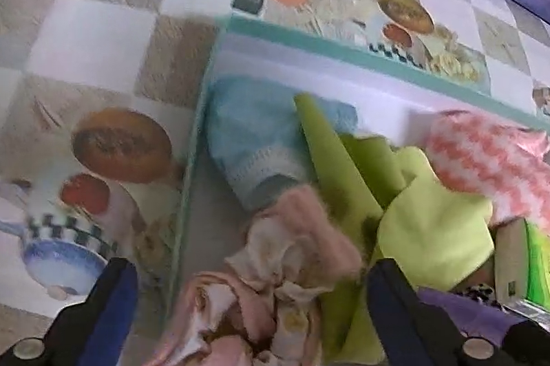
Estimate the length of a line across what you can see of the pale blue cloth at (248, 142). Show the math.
True span ~ 4.5 cm
Edges: (208, 149), (302, 133)
Span in pixels = sqrt((302 - 208)**2 + (149 - 133)**2) = 95 px
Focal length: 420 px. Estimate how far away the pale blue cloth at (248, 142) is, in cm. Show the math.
Depth = focal length * true span / span in pixels = 420 * 4.5 / 95 = 19.9 cm
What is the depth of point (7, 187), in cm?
18.6
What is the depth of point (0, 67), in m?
0.206
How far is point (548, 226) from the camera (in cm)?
19.4
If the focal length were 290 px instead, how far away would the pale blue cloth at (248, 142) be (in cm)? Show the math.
Depth = focal length * true span / span in pixels = 290 * 4.5 / 95 = 13.7 cm
